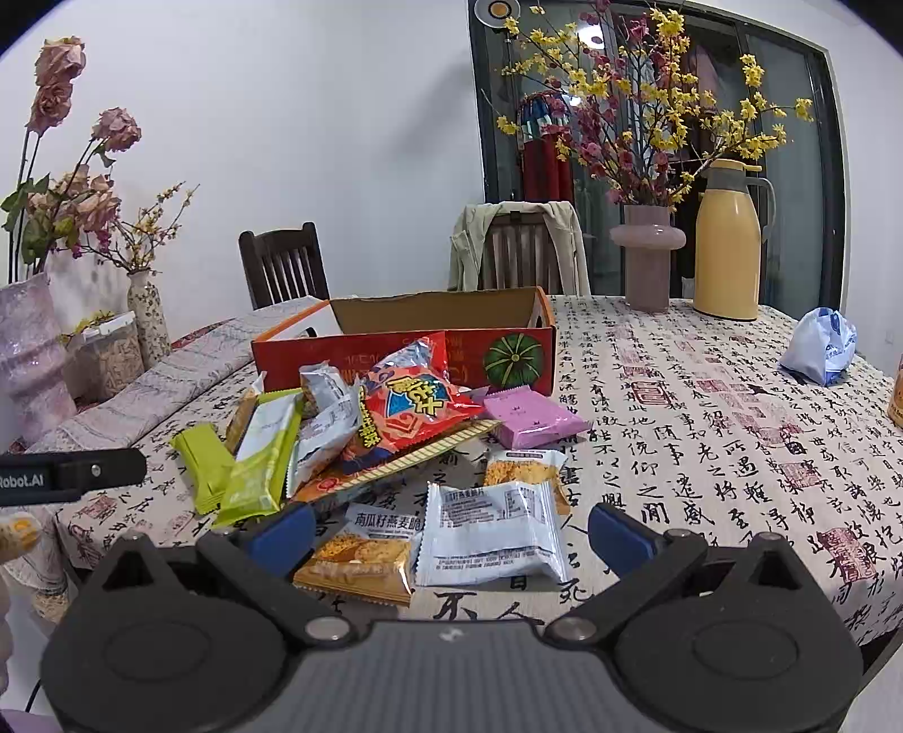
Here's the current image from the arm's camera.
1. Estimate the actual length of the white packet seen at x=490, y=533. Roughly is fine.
0.07 meters
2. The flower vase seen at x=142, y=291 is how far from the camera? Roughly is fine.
0.59 meters
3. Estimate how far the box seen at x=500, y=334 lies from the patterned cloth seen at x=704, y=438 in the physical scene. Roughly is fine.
0.21 meters
